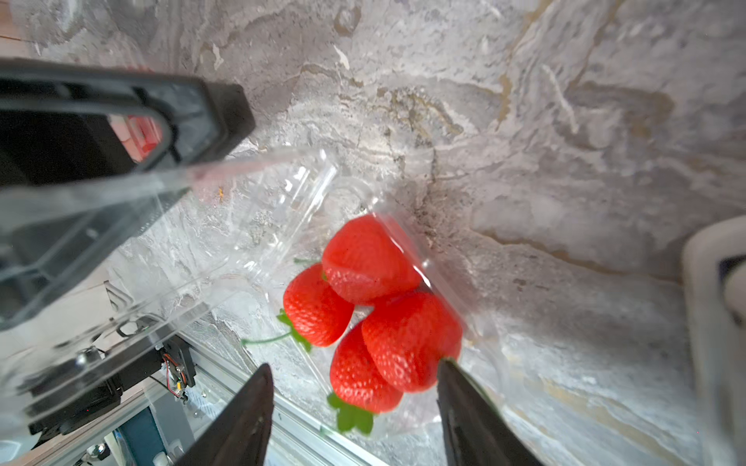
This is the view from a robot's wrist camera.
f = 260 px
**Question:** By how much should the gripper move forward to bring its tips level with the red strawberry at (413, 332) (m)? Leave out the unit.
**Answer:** 0.014

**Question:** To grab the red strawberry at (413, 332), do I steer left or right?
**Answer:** right

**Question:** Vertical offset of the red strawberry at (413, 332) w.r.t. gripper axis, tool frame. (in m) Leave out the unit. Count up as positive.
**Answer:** +0.007

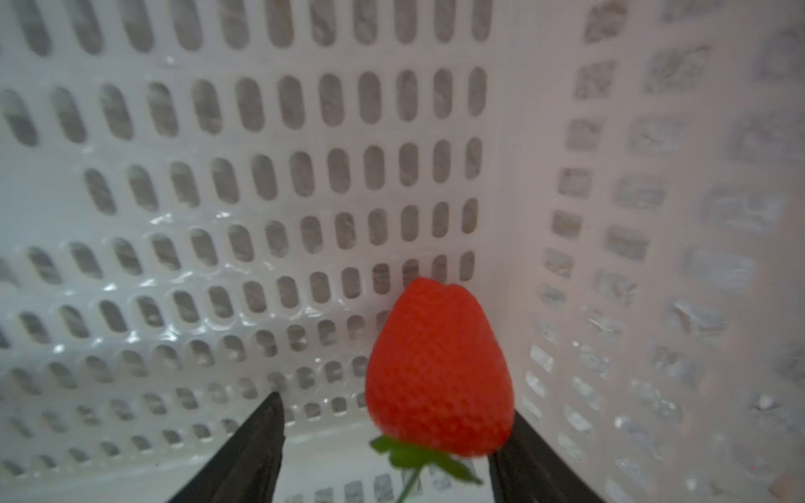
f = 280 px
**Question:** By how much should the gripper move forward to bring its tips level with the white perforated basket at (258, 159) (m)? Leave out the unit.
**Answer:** 0.015

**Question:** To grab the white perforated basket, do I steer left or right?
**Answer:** left

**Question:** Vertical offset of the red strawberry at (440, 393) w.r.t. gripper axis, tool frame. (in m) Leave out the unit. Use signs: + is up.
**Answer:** +0.028

